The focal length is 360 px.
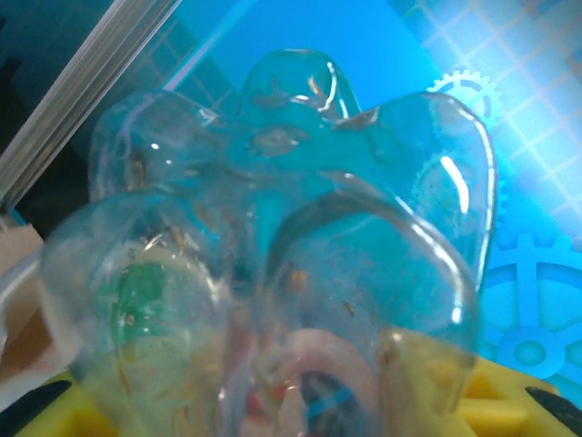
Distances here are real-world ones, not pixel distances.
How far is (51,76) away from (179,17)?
176mm

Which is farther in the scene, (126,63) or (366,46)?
(126,63)

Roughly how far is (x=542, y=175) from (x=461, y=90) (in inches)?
4.85

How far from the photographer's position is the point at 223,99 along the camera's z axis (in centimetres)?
44.3

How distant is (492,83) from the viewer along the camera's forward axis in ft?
1.191

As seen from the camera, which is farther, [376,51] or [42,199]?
[42,199]

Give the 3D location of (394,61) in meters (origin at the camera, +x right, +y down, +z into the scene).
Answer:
(0.113, -0.171, 0.384)

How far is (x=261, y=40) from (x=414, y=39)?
0.569 ft

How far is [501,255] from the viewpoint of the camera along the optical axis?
0.397 meters

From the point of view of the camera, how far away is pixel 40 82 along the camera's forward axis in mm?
435

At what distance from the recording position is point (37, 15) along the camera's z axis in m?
0.364

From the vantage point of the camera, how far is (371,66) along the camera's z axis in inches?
15.40

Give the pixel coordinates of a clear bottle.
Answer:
(291,228)

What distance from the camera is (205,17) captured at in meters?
0.429

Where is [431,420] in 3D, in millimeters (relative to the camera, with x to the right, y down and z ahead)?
(23, 33, 57)

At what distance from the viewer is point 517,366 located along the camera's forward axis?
1.372 ft

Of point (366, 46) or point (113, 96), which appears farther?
point (113, 96)

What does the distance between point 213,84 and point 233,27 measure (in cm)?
7.0
